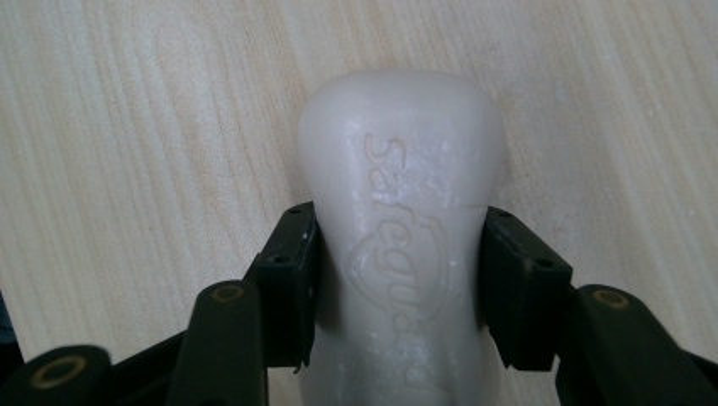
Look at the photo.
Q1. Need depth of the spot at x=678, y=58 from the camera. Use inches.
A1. 4.4 in

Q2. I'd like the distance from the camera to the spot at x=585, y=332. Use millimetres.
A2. 61 mm

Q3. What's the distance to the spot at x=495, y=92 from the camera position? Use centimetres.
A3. 11.3 cm

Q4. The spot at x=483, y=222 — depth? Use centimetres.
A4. 8.4 cm

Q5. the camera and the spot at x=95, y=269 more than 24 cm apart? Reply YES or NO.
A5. NO

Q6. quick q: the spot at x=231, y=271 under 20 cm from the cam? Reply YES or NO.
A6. YES

